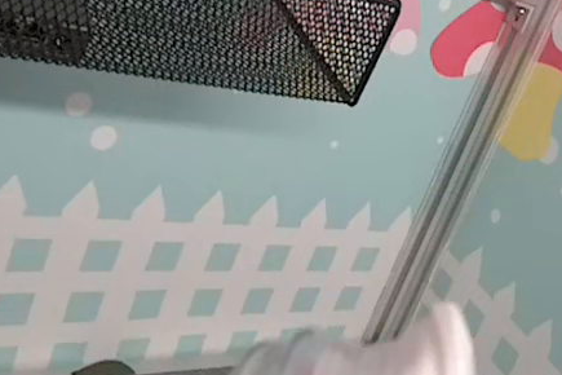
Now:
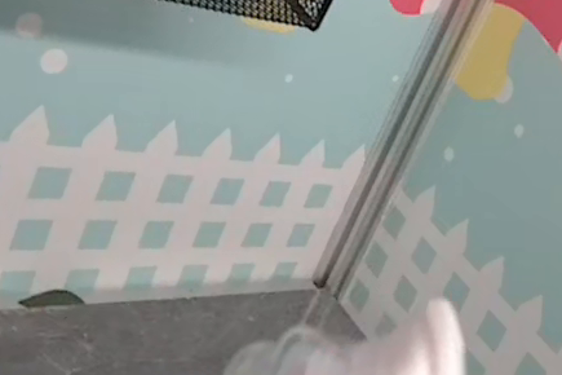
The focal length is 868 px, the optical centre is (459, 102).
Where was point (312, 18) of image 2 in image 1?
[351, 94]
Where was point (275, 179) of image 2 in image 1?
[322, 243]
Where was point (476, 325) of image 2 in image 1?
out of view
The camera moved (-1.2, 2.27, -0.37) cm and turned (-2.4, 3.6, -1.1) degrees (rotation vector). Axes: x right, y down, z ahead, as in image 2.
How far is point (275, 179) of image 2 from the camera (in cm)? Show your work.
In image 1: (322, 243)
Lens distortion: small, but non-square pixels can throw off triangulation
Depth by eye ~ 92.7 cm
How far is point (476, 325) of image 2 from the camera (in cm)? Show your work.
In image 1: out of view, so can't triangulate
Depth by eye ~ 91.9 cm
